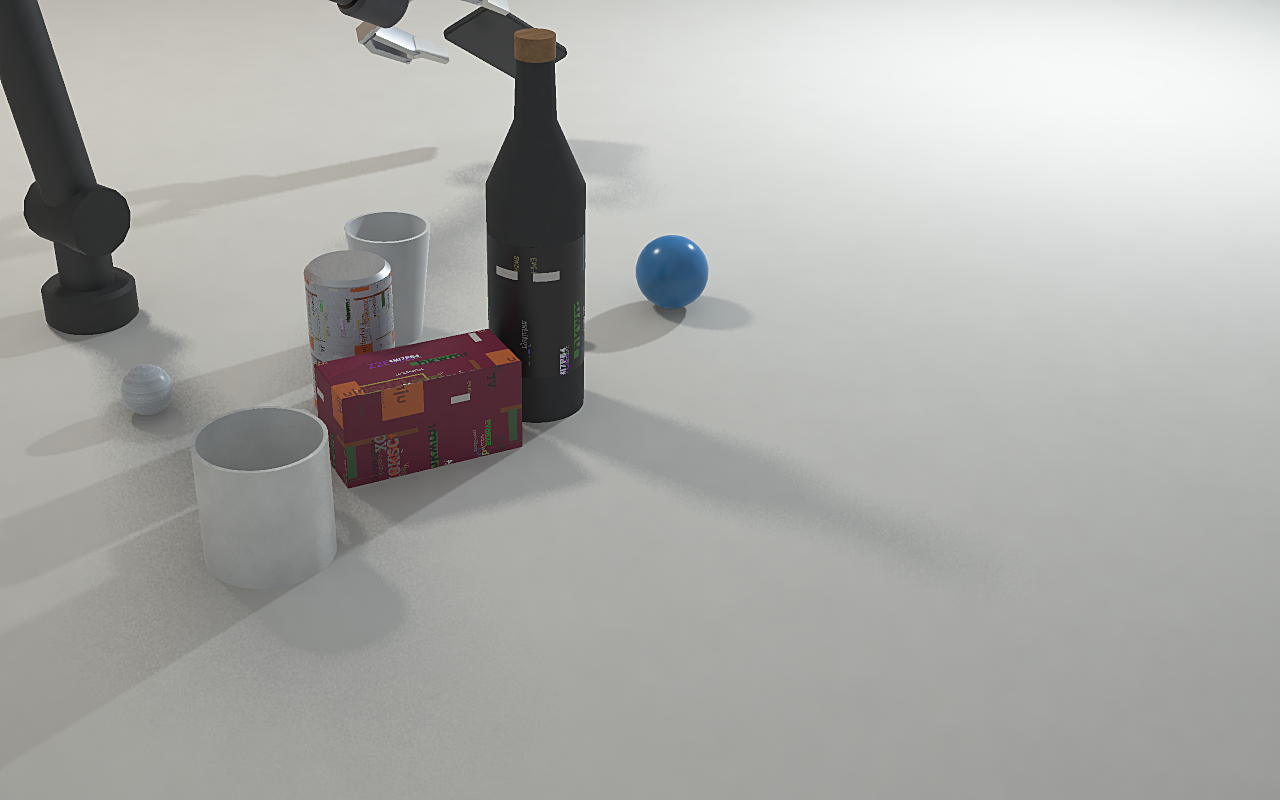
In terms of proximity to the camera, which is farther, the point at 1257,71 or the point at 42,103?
the point at 1257,71

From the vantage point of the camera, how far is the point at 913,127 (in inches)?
75.30

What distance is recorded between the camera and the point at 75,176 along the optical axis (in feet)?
4.289

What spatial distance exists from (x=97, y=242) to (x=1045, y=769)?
0.883 metres

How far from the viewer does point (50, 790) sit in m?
0.871

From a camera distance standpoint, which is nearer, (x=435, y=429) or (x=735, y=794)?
(x=735, y=794)

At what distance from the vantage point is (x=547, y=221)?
3.833ft

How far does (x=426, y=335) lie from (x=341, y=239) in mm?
236

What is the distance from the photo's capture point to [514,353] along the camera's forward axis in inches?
48.12

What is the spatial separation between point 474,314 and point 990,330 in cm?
46.5

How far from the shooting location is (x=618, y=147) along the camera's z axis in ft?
5.976

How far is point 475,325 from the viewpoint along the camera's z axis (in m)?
1.400

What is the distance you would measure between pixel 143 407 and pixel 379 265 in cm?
21.6

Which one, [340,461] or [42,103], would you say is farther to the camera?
[42,103]

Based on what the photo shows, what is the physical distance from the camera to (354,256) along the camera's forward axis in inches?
48.17

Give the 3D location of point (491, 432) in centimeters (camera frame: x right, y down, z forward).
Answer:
(-11.2, 2.5, 119.4)

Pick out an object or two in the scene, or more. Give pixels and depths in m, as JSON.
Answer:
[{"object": "cup", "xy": [401, 261], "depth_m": 1.316}]

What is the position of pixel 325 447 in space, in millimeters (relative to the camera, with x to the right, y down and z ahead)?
(-207, 31, 1036)
